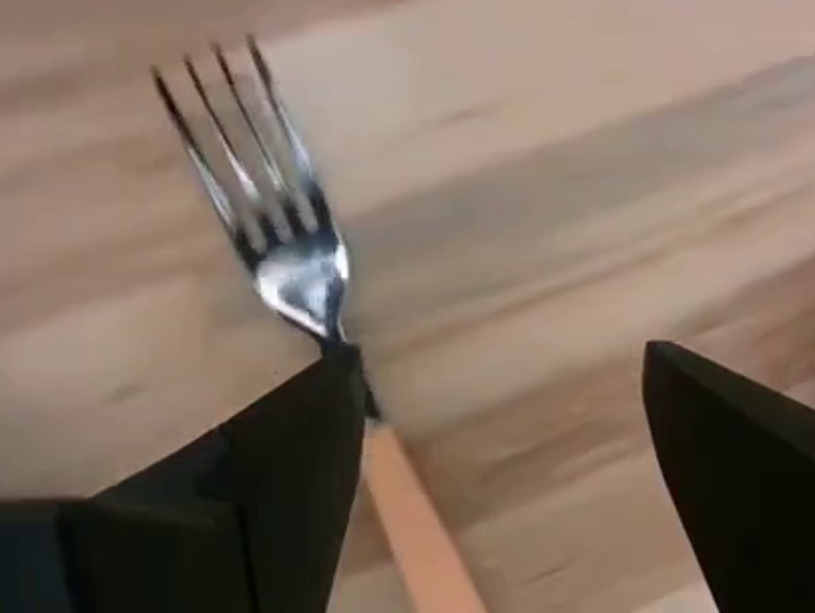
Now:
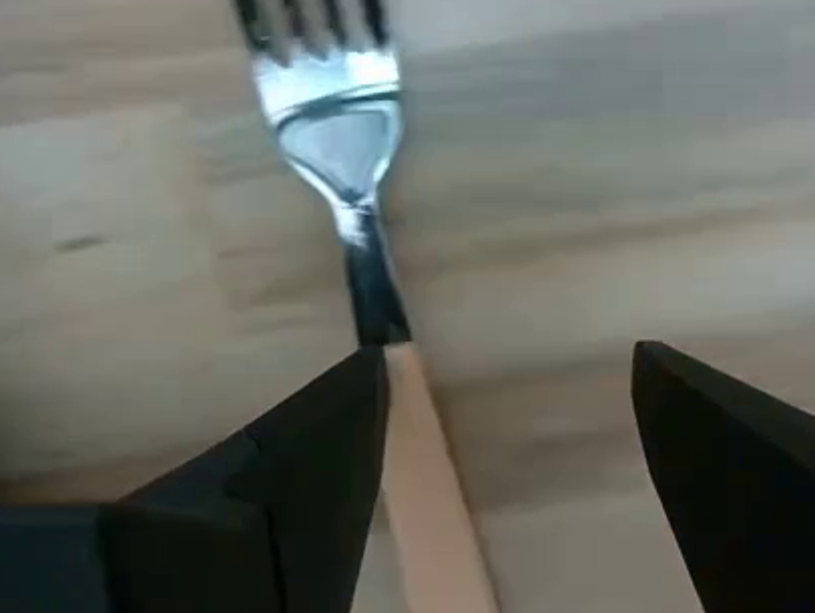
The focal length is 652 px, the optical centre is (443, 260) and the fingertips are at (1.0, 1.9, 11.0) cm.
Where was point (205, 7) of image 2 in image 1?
[186, 206]
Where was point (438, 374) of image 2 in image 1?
[407, 433]
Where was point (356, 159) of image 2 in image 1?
[321, 294]
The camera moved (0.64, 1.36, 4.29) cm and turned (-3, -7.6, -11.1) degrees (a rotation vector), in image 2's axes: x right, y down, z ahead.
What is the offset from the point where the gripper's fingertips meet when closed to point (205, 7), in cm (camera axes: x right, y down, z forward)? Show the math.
Same point in image 1: (186, 206)
Lens distortion: small
With the camera's turn undone = (186, 206) rotated by (3, 7.6, 11.1) degrees = (297, 136)
Parallax in y = 136 - 7 = 129 px
Pixels from centre = 136 - 260 = -124 px
Depth = (focal length × move down - pixels from centre × move ahead) / parallax = (652 × 1.36 - (-124) × 4.29) / 129 = (886.72 - (-531.96)) / 129 = 1418.68 / 129 = 11.0 cm
Right of the camera = (x - centre x) × depth / focal length = (205 - 443) × 11.0 / 652 = -4.0 cm
Down from the camera = (y - centre y) × depth / focal length = (7 - 260) × 11.0 / 652 = -4.3 cm
From the fingertips = (right, down, depth) - fingertips = (-4.0, -4.3, 11.0) - (1.0, 1.9, 11.0) = (-5.0, -6.2, 0.0) cm
Between the fingers? no
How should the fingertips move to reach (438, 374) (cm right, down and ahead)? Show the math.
Same point in image 1: (407, 433)
Lens distortion: small
With the camera's turn undone = (407, 433) rotated by (3, 7.6, 11.1) degrees = (464, 395)
Parallax in x = 464 - 438 = 26 px
Pixels from centre = 464 - 443 = 21 px
Depth = (focal length × move right - pixels from centre × move ahead) / parallax = (652 × 0.64 - 21 × 4.29) / 26 = (417.28 - 90.09) / 26 = 327.19 / 26 = 12.6 cm
Right of the camera = (x - centre x) × depth / focal length = (438 - 443) × 12.6 / 652 = -0.1 cm
Down from the camera = (y - centre y) × depth / focal length = (374 - 260) × 12.6 / 652 = 2.2 cm
From the fingertips = (right, down, depth) - fingertips = (-0.1, 2.2, 12.6) - (1.0, 1.9, 11.0) = (-1.1, 0.3, 1.6) cm
Between the fingers? maybe
